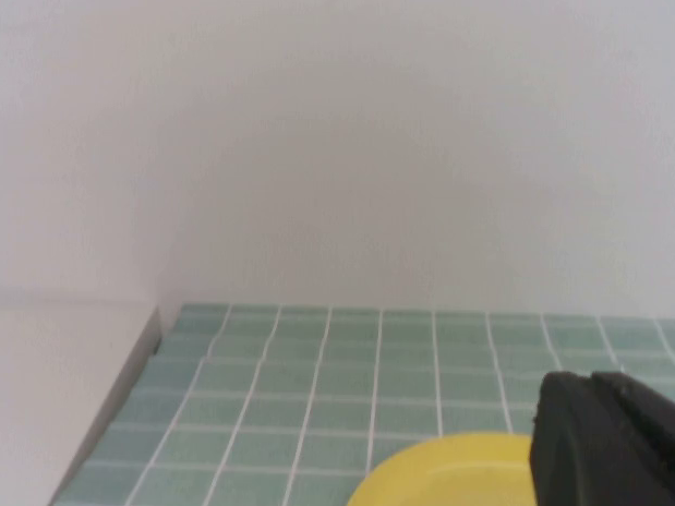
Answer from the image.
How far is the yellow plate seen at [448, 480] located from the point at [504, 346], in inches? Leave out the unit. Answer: 6.1
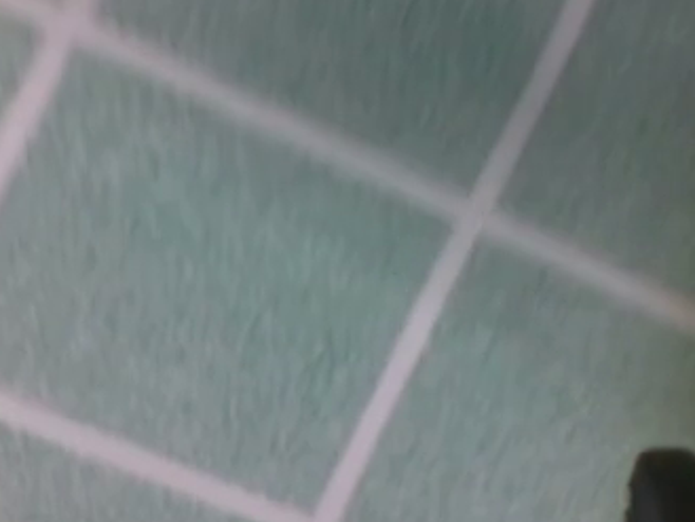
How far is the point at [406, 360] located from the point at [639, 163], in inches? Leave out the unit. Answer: 1.4
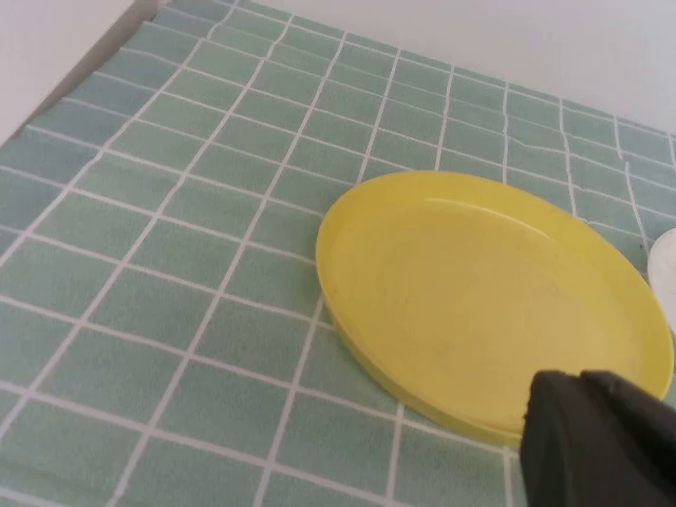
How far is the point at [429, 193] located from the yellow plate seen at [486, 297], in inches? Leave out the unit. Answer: 3.8
